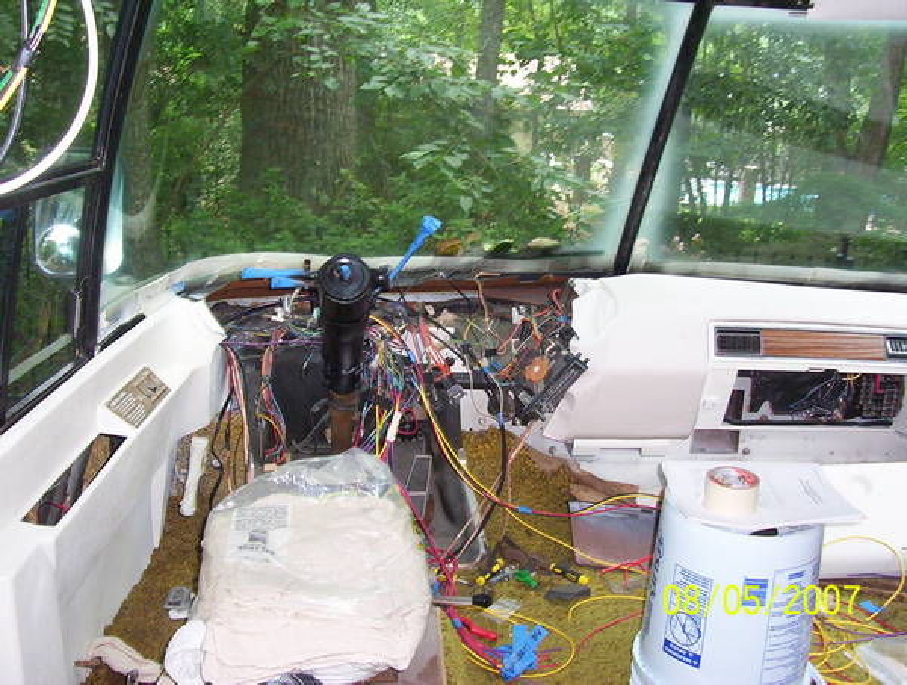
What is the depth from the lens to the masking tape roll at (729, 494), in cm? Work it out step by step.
Edge pixels: (704, 489), (759, 489)
Real size across the line of sight: about 8.8 cm
Apparent size = 759 - 704 = 55 px
Focal length: about 1130 px
Distance = focal length * real size / apparent size = 1130 * 8.8 / 55 = 180.8 cm
